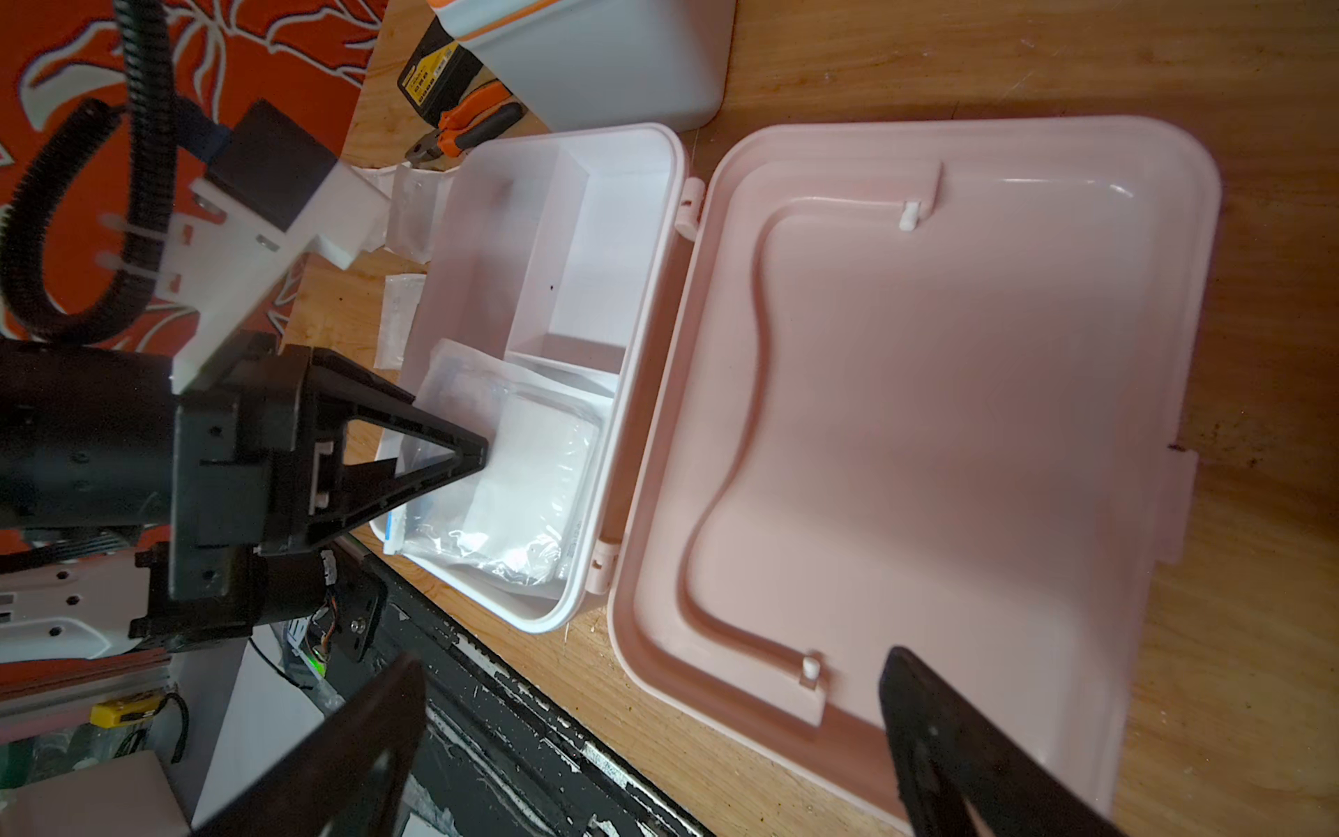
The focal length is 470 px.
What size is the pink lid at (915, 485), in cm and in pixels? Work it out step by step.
Actual span ≈ 23.0 cm
Edge pixels: (842, 793), (1004, 120)
Apparent span = √((1004 − 842)² + (793 − 120)²) = 692 px
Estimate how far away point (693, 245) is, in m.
0.212
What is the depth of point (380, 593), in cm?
44.3
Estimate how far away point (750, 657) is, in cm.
18.6
